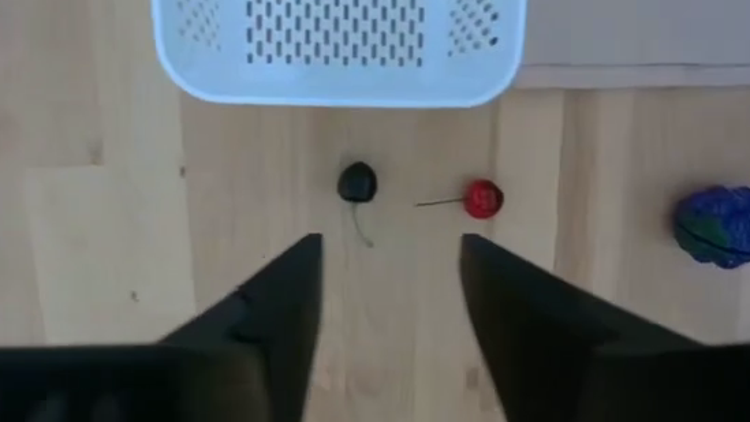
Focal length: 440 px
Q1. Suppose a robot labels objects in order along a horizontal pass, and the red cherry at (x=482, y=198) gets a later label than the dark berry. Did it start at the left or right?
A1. left

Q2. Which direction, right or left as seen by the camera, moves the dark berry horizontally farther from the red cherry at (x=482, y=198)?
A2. left

